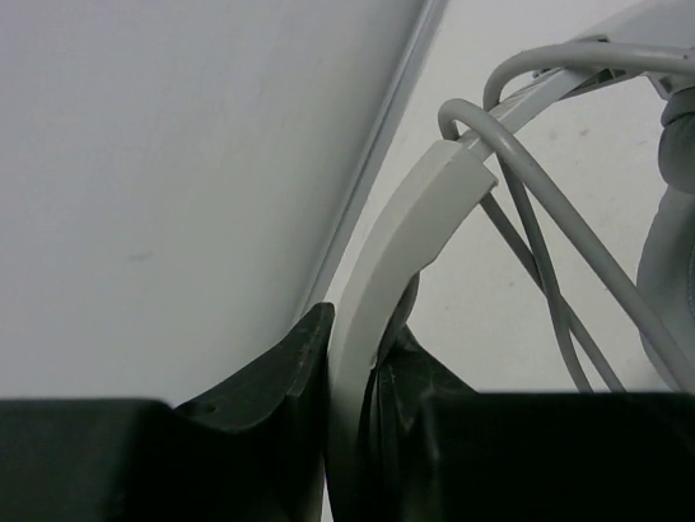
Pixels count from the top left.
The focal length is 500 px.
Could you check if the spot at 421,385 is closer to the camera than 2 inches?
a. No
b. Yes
a.

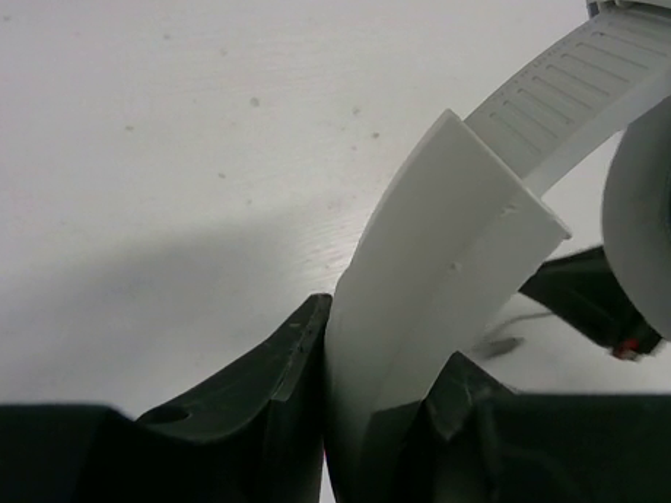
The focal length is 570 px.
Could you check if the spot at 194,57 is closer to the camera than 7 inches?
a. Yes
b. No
b.

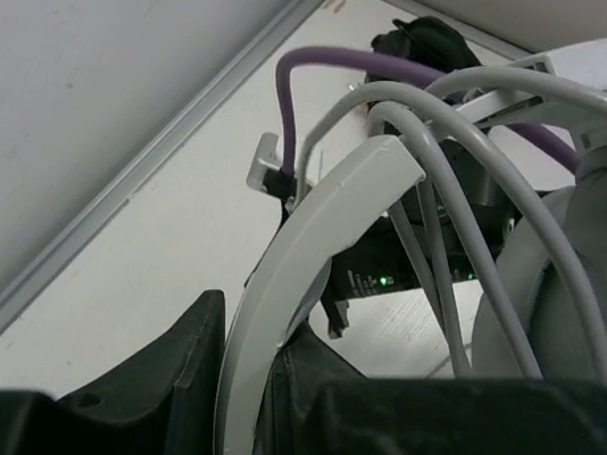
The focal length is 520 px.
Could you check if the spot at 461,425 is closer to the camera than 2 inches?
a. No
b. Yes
b.

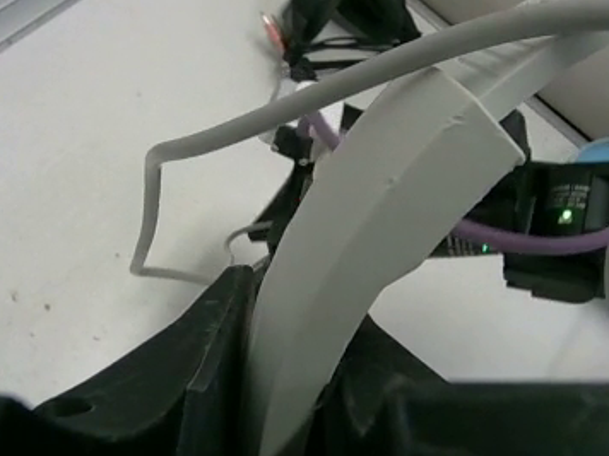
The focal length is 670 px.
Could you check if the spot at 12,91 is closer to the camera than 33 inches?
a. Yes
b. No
a.

